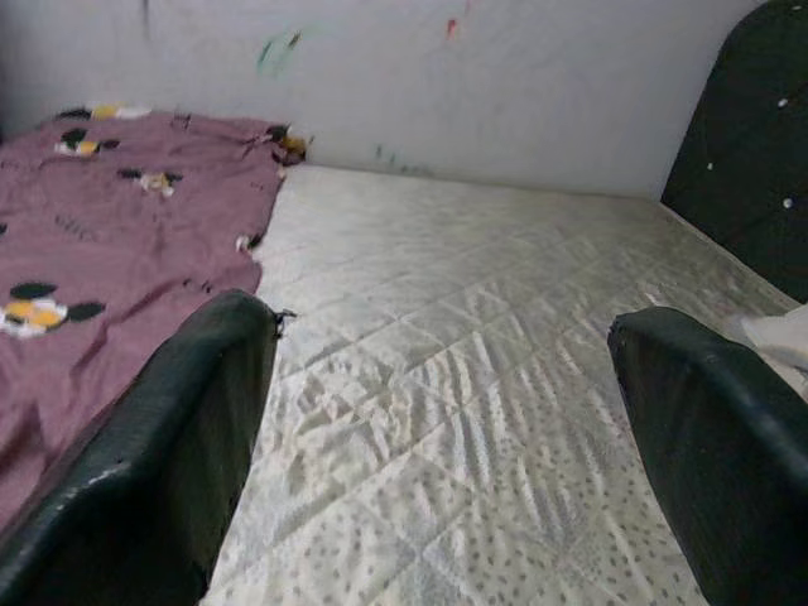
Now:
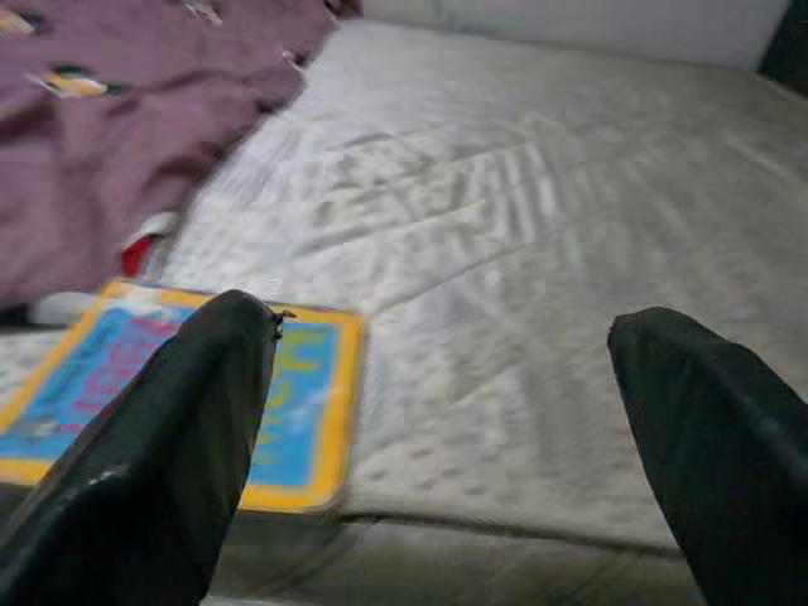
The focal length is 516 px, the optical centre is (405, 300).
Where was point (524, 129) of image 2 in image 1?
[470, 312]
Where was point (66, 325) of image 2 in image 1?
out of view
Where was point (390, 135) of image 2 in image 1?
[349, 341]
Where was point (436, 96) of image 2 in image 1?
[386, 274]
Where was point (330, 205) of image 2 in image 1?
[302, 457]
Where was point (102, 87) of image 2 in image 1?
[62, 310]
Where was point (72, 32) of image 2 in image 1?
[26, 230]
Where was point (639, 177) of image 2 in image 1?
[575, 366]
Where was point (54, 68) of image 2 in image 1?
[12, 290]
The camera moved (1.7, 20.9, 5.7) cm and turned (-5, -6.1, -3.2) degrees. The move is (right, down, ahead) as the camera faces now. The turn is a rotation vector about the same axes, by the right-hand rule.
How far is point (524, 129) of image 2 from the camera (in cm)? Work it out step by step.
Match in image 1: (470, 312)
Lens distortion: small
With the camera's turn undone = (470, 312) rotated by (5, 6.1, 3.2) degrees = (527, 272)
Shift in y = 272 − 129 = 143 px
Pixels from centre = 272 − 300 = -28 px
Depth = (focal length × move down − pixels from centre × move ahead) ÷ shift = (516 × 20.9 − (-28) × 5.7) ÷ 143 = (10784.4 − (-159.6)) ÷ 143 = 10944 ÷ 143 = 76.5 cm
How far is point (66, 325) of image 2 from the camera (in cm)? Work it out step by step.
Match in image 1: out of view, so can't triangulate
Depth by eye ≈ 34.8 cm
